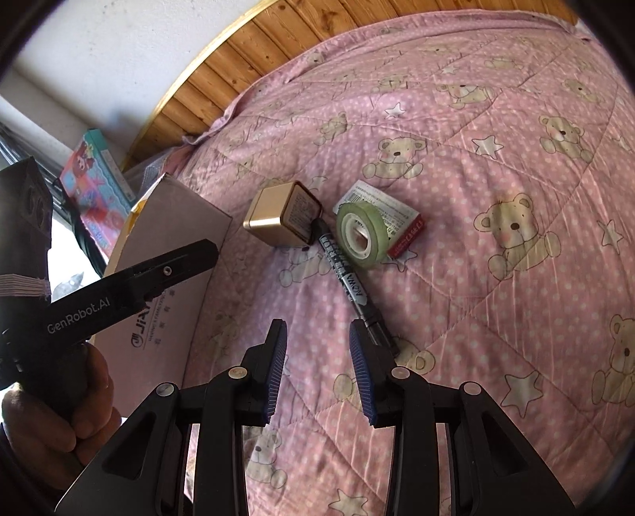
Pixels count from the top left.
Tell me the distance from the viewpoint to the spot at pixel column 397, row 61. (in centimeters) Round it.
Close to 29 cm.
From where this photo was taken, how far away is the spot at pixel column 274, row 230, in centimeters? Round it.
Depth: 21 cm.
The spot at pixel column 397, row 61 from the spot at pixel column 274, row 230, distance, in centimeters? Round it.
Around 36 cm, point to point.
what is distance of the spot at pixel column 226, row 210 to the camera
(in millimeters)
Somewhere near 361 mm.
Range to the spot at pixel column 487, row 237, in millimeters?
Looks like 134 mm.
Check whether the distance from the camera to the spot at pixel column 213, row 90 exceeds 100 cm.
No
